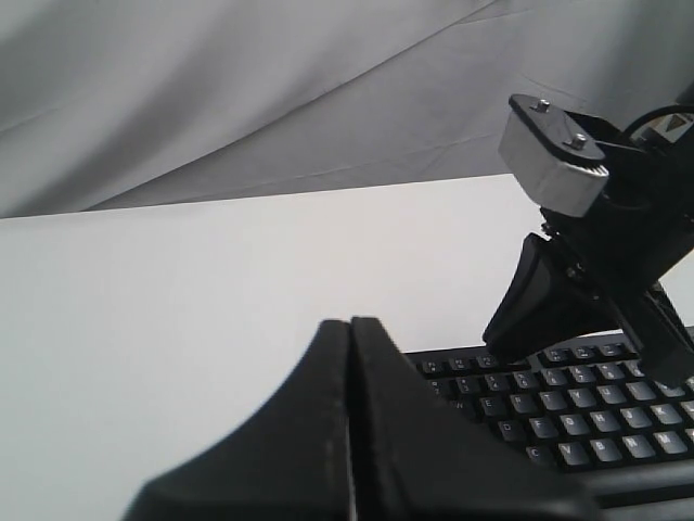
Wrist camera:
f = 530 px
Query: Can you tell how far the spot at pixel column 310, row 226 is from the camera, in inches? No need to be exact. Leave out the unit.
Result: 22
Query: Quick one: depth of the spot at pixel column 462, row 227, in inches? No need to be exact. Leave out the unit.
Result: 22
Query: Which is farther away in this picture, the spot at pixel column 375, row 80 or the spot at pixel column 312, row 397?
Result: spot at pixel column 375, row 80
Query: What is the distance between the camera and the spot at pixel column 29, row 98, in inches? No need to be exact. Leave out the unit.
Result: 33
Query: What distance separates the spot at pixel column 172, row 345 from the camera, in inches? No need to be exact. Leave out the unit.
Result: 17
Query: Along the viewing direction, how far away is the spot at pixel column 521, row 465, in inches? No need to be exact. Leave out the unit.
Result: 2
